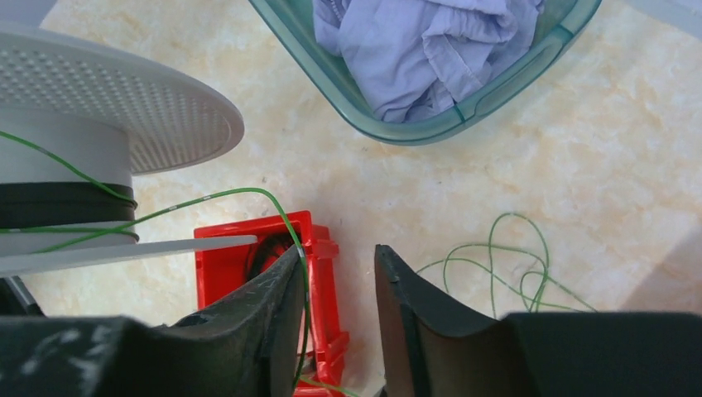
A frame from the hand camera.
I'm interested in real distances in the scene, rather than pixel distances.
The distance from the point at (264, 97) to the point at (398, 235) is 9.1 in.
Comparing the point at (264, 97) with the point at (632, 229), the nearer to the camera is the point at (632, 229).
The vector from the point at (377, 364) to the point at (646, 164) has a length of 12.3 in.
